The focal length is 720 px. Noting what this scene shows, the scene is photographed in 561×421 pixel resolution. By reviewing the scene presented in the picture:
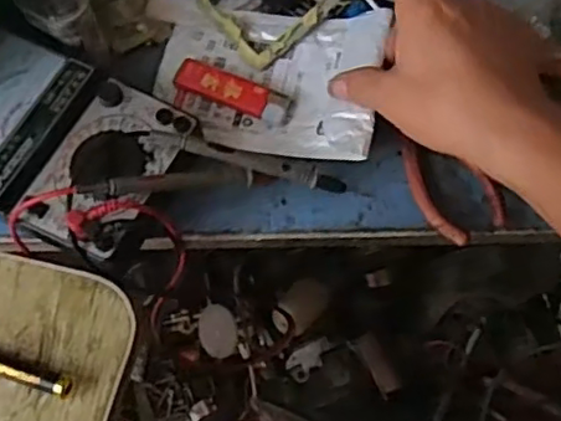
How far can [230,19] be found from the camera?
0.519m

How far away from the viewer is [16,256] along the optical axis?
0.468 meters

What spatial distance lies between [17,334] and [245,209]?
15.6cm

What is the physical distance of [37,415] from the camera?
0.435 meters

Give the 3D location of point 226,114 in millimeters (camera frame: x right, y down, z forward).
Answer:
(-37, -68, 500)

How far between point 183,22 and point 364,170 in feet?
0.575

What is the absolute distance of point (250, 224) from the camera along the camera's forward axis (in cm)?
47.5

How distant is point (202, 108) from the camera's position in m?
0.503

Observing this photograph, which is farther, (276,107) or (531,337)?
(531,337)

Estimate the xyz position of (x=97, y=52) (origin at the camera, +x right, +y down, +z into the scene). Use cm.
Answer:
(-12.7, -11.1, 50.0)

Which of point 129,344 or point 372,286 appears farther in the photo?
point 372,286

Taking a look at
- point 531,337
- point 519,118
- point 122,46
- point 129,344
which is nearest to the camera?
point 519,118

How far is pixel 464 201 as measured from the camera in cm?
47.5

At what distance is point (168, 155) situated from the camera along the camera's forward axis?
454 mm

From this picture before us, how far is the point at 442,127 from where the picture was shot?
0.376 meters

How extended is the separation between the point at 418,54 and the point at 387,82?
25 mm

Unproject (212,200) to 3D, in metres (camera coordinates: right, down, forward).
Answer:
(-0.044, -0.008, 0.475)

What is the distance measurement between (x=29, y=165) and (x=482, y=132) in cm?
27.5

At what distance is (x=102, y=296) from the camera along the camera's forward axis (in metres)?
0.453

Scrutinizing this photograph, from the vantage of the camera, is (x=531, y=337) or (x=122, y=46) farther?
(x=531, y=337)

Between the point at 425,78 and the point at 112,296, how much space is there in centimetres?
22.9

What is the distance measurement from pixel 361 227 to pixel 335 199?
2.6 centimetres

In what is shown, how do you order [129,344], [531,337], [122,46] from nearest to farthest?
[129,344], [122,46], [531,337]
